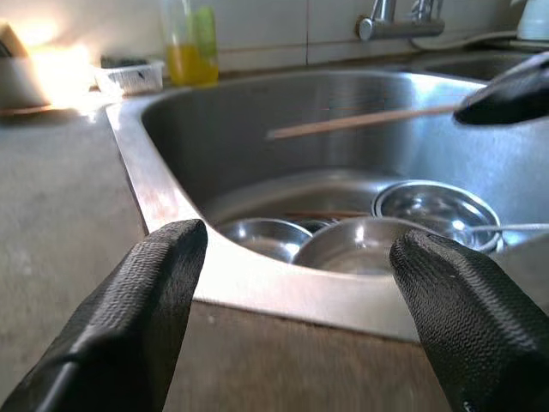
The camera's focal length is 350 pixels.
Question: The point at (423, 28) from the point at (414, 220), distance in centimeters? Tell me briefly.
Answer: Close to 34.2 cm.

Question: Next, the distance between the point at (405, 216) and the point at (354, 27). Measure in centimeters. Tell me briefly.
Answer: About 39.2 cm, straight-line.

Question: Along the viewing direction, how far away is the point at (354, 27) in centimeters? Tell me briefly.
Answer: 64.5 cm.

